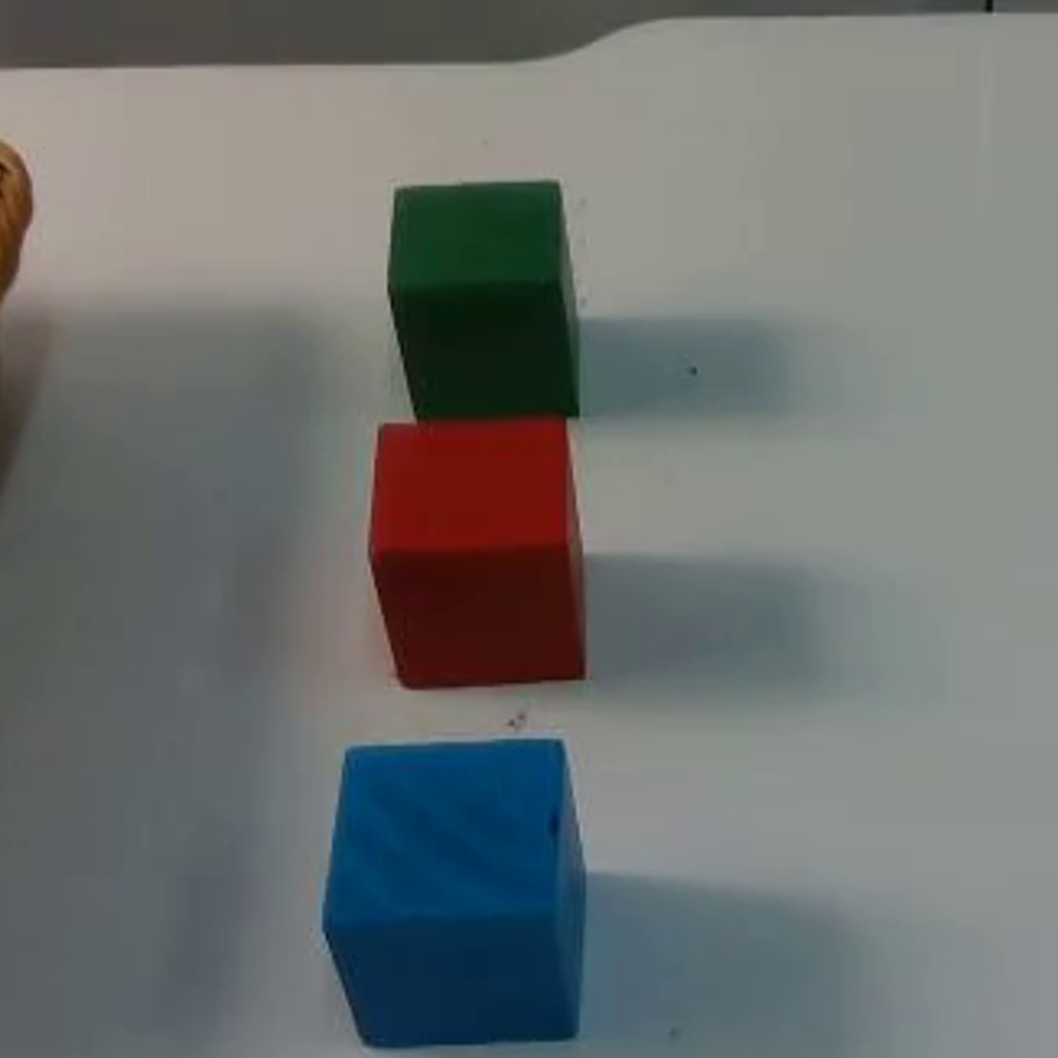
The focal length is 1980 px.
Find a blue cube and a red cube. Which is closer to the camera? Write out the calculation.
Blue cube: at (457, 857), depth ≈ 42.3 cm
Red cube: at (470, 542), depth ≈ 49.2 cm
Comparison: 42.3 < 49.2
Closer to the camera: blue cube
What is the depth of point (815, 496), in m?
0.577
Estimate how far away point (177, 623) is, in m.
0.545
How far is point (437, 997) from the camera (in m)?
0.436
